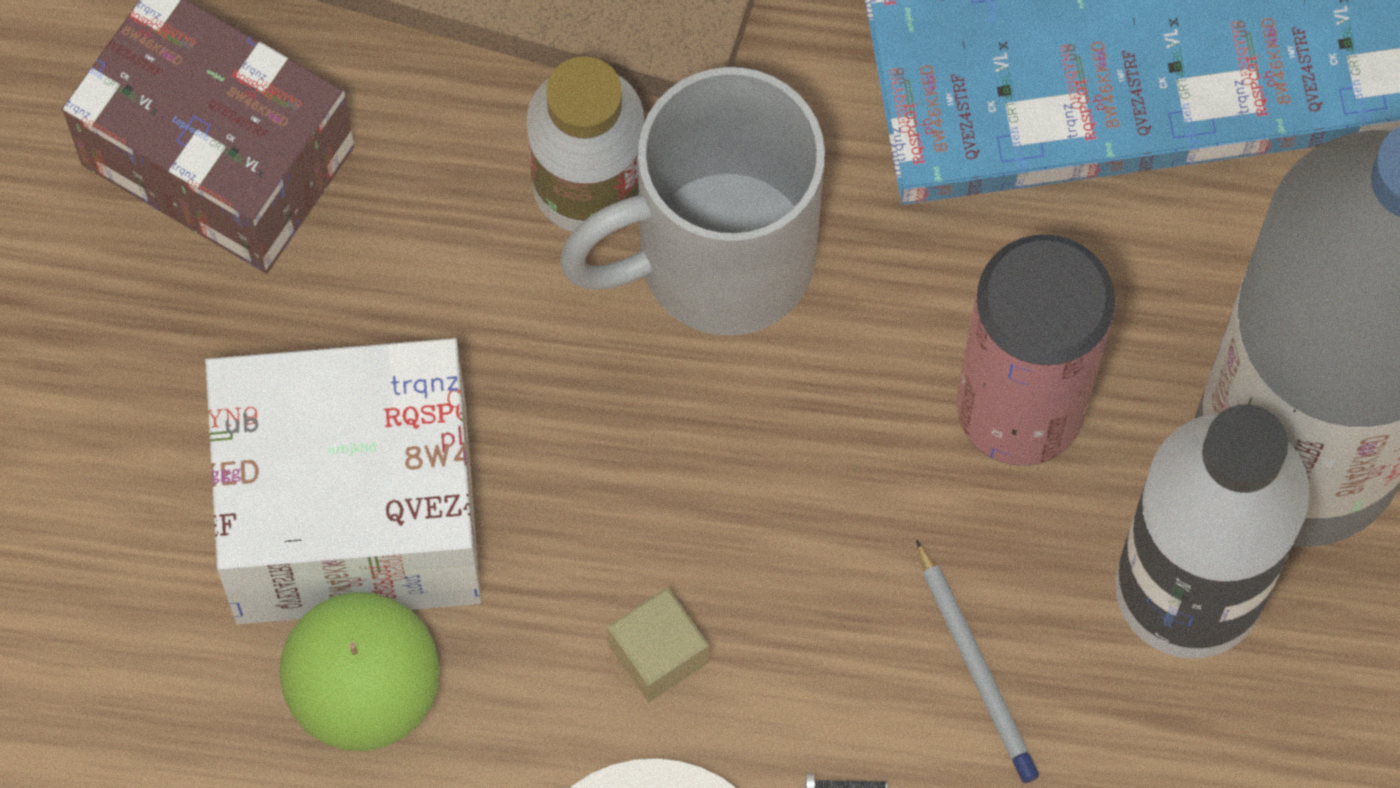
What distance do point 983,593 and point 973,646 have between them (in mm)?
26

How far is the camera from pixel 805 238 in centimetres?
175.0

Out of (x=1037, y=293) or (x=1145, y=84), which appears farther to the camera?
(x=1145, y=84)

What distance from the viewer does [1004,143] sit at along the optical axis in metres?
1.82

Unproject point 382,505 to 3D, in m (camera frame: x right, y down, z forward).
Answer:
(-0.123, 0.043, 1.704)

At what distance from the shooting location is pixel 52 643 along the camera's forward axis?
176.9 centimetres

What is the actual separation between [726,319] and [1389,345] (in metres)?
0.33

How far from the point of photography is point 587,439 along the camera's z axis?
70.77 inches

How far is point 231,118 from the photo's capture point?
5.817 ft

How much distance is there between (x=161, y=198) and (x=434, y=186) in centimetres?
11.4

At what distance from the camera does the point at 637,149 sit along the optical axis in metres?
1.77

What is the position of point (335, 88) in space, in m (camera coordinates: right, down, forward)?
(-0.147, -0.123, 1.778)

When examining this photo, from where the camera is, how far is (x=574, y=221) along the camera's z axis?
5.953ft

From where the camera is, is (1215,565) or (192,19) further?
(192,19)

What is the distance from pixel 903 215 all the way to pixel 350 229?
23.0cm

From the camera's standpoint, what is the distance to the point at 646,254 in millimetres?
1785
